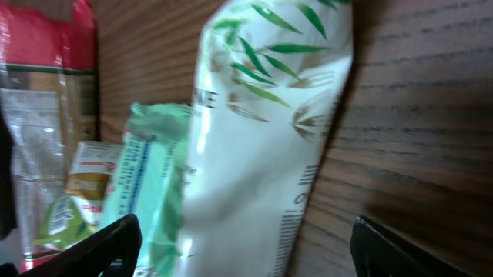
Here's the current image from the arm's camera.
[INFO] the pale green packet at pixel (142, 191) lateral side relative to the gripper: Left.
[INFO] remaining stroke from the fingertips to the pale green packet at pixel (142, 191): 3.7 centimetres.
